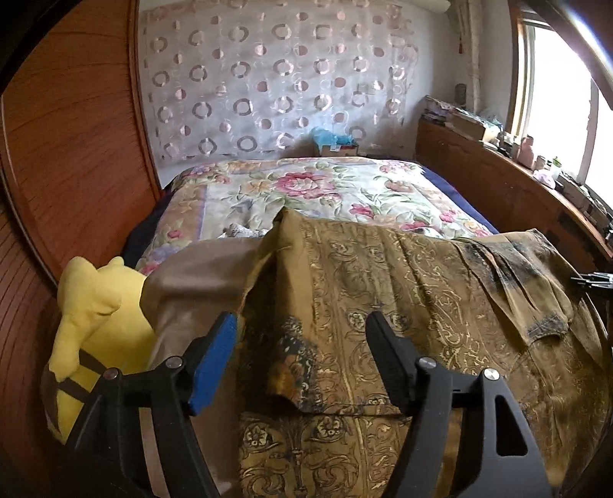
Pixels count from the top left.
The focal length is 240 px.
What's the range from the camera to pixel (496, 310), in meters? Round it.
0.19m.
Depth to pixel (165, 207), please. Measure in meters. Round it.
0.80m.
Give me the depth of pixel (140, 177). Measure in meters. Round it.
0.75m.
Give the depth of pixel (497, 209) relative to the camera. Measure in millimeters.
1161mm.
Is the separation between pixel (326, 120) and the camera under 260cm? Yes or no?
Yes.
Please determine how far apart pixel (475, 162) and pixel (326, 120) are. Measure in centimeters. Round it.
121cm.
